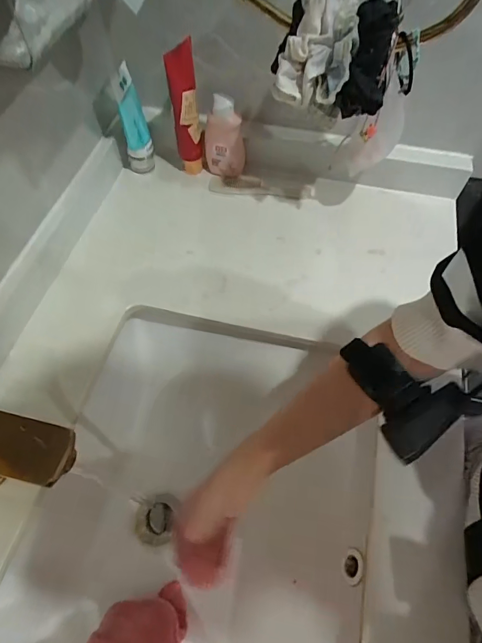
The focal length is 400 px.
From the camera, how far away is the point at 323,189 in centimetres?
58.9

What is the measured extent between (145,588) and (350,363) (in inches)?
14.94

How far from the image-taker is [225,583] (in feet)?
1.377

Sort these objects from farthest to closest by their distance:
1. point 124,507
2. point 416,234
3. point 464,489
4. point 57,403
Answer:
point 416,234
point 124,507
point 57,403
point 464,489

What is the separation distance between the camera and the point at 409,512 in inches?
14.51

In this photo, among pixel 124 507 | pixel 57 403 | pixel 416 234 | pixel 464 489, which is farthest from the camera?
pixel 416 234

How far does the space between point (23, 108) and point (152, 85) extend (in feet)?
0.677

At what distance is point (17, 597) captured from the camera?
14.91 inches

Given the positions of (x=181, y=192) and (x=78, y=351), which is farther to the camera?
(x=181, y=192)

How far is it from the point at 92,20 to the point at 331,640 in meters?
0.687

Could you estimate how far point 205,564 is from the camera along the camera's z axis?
0.428m

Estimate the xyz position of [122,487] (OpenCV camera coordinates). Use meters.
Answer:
(-0.149, 0.209, 0.509)

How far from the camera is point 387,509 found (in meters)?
0.372

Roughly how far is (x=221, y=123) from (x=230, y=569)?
1.726 feet

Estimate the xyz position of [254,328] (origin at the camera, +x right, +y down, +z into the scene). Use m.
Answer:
(0.016, 0.008, 0.471)

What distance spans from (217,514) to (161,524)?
16.6 centimetres

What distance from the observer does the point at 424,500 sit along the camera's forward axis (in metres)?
0.372

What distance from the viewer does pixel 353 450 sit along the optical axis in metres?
0.397

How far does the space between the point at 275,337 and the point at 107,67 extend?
0.406 metres

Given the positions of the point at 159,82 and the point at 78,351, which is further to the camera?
the point at 159,82

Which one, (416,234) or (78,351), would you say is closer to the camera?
(78,351)

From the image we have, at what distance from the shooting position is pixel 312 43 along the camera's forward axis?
0.378 meters

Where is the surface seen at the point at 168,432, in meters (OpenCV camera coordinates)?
(-0.103, 0.157, 0.571)
